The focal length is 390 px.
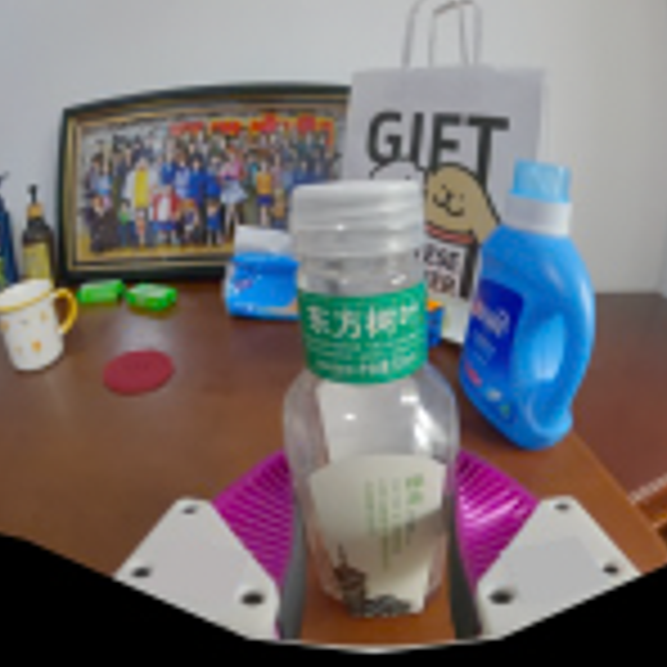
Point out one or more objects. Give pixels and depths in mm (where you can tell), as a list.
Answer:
- blue bowl (268, 268): 526 mm
- wooden table (141, 448): 303 mm
- white gift bag (443, 146): 409 mm
- pink disc (146, 371): 407 mm
- blue detergent jug (534, 317): 287 mm
- clear plastic water bottle (367, 403)

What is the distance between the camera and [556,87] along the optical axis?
2.099 feet

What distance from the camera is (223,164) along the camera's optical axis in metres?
0.618

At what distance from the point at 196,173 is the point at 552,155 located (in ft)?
2.429

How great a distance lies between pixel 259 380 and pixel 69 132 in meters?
0.607

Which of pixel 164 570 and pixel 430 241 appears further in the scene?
pixel 430 241

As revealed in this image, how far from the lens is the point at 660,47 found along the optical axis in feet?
1.837

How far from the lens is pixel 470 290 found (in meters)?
0.439

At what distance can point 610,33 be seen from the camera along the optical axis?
1.846 feet

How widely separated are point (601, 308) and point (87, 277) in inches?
43.11

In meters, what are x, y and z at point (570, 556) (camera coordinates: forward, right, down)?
(0.066, 0.051, 0.053)

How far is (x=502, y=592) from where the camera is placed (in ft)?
0.207

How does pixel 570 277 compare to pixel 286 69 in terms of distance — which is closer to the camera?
pixel 570 277

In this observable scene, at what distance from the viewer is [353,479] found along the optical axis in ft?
0.339

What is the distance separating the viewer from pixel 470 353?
0.370m

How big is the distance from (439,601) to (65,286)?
2.512ft

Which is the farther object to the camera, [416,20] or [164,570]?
[416,20]

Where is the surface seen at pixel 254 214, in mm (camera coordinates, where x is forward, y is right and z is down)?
(652, -140, -203)
